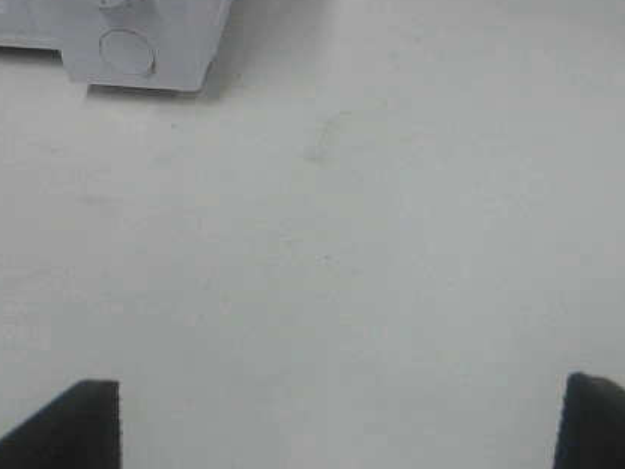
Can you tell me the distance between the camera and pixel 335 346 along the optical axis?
41.3 cm

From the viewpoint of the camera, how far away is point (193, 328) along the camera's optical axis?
0.420 m

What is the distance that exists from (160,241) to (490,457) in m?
0.229

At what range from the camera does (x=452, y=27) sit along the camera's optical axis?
606 millimetres

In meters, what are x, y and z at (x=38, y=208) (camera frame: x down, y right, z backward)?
(-0.016, -0.171, -0.477)

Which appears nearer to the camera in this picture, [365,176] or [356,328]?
[356,328]

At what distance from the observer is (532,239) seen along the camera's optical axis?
463 mm

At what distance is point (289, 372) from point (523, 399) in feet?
0.409

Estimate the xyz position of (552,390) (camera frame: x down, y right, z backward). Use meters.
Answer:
(0.083, 0.127, -0.395)

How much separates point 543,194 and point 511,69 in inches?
5.16

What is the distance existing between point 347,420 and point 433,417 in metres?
0.044

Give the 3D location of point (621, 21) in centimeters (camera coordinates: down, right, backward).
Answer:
(-17.5, 25.5, -61.5)

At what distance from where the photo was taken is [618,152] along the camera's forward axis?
0.515 metres

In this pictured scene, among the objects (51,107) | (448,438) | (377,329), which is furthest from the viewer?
(51,107)

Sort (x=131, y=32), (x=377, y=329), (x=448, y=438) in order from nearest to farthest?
(x=448, y=438), (x=377, y=329), (x=131, y=32)

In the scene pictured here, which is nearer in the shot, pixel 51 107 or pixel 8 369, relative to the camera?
pixel 8 369

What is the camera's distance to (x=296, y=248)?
1.498 ft

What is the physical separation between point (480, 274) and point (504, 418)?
93mm

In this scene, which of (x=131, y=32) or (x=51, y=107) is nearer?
(x=131, y=32)

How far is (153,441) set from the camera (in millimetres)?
377

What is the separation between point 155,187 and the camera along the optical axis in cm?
49.0

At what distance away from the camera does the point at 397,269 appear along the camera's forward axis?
1.466 ft

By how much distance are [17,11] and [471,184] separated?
0.312 metres
